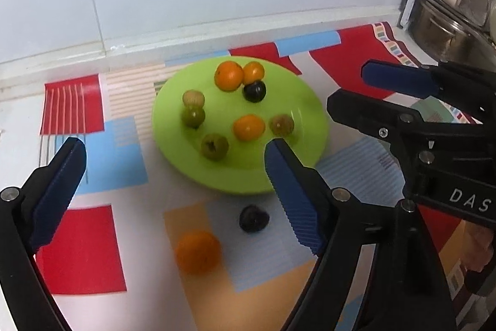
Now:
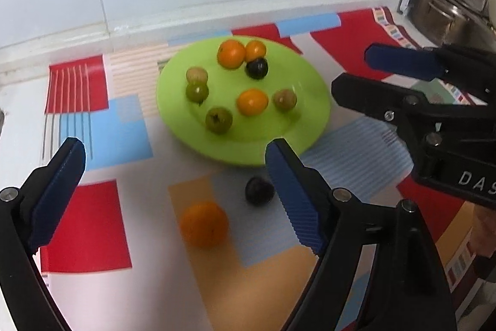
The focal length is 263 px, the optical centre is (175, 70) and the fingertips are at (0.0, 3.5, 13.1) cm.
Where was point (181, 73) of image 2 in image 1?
[178, 95]
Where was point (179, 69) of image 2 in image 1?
[176, 92]
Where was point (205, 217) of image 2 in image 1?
[198, 245]
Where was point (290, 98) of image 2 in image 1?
[288, 124]
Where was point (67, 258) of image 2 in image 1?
[63, 280]
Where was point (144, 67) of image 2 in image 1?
[141, 88]
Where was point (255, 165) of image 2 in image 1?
[250, 193]
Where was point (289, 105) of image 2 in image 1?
[286, 130]
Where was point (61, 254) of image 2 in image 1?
[57, 277]
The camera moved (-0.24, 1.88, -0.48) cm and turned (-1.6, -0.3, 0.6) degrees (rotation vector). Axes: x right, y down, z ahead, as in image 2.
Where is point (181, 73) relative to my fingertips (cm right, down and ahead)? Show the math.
Same point in image 1: (178, 95)
Lens distortion: small
With the camera's turn undone = (178, 95) rotated by (1.6, 0.3, -0.6) degrees = (180, 88)
Shift in y = 88 - 73 = 15 px
Pixels from centre = 88 - 70 = 18 px
Depth = (focal length * move down - pixels from centre * move ahead) / shift = (263 * 1.88 - 18 * (-0.48)) / 15 = (494.44 - (-8.64)) / 15 = 503.08 / 15 = 33.5 cm
Right of the camera ≈ 0.9 cm
Down from the camera ≈ 0.3 cm
From the fingertips = (right, down, depth) - fingertips = (0.9, 0.3, 33.5) - (0.0, 3.5, 13.1) = (0.9, -3.2, 20.4) cm
Between the fingers? no
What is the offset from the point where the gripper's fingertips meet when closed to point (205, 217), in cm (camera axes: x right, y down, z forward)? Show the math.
Same point in image 1: (198, 245)
Lens distortion: too large to triangulate
Depth ≈ 18.1 cm
Right of the camera ≈ 2.3 cm
Down from the camera ≈ 11.4 cm
From the fingertips = (right, down, depth) - fingertips = (2.3, 11.4, 18.1) - (0.0, 3.5, 13.1) = (2.3, 7.9, 5.0) cm
Between the fingers? no
